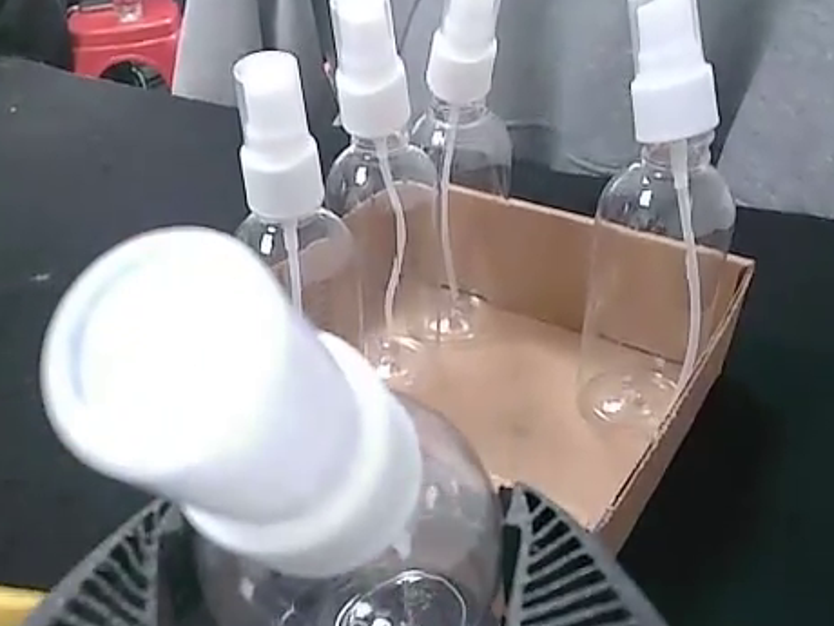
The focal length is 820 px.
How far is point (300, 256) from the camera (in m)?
0.249
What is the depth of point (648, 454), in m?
0.237
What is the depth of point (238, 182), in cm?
47.6
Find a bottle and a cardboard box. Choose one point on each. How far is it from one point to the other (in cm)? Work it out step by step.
Bottle: pixel (662, 233), depth ≈ 25.9 cm
Cardboard box: pixel (501, 385), depth ≈ 32.9 cm
Gap in the image plane ≈ 6.1 cm
Depth gap = 32.9 - 25.9 = 7.0 cm
Straight-line distance = sqrt(gap in the image plane^2 + depth gap^2) = sqrt(6.1^2 + 7.0^2) = 9.3 cm
